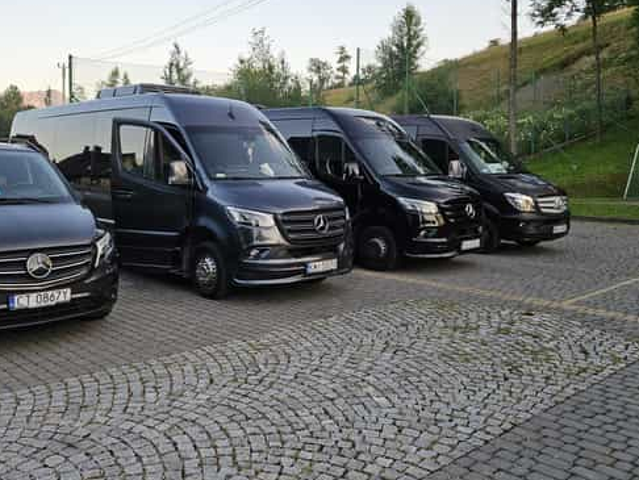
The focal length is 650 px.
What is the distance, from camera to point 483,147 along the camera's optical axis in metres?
13.1

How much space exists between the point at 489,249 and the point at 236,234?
6.33 metres

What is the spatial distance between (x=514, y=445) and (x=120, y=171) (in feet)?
22.4

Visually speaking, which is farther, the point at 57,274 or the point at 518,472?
the point at 57,274

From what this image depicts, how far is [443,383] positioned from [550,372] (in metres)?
0.99

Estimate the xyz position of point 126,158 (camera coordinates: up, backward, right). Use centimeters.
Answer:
(117, -907, -276)

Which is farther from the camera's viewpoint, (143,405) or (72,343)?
(72,343)

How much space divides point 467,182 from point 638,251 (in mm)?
3386

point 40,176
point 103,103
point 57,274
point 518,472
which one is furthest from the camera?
point 103,103

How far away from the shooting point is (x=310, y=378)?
5.10 m

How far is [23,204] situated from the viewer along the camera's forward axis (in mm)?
6196

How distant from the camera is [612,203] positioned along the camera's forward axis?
66.1 ft

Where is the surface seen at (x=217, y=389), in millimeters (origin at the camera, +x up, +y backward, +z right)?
(-1100, -4777, -753)

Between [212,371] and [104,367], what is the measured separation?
902 mm

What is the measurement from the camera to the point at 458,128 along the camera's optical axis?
43.2 ft

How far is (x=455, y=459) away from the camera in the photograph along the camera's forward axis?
153 inches

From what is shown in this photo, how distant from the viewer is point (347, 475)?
11.8ft

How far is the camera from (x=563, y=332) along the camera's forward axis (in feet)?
22.0

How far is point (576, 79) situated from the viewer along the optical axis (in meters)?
37.2

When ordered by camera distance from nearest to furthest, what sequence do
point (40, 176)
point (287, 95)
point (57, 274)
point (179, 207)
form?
point (57, 274)
point (40, 176)
point (179, 207)
point (287, 95)

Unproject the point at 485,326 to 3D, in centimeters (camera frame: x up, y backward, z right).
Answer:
(-88, -681, 169)

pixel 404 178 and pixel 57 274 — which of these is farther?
pixel 404 178

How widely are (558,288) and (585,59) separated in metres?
46.3
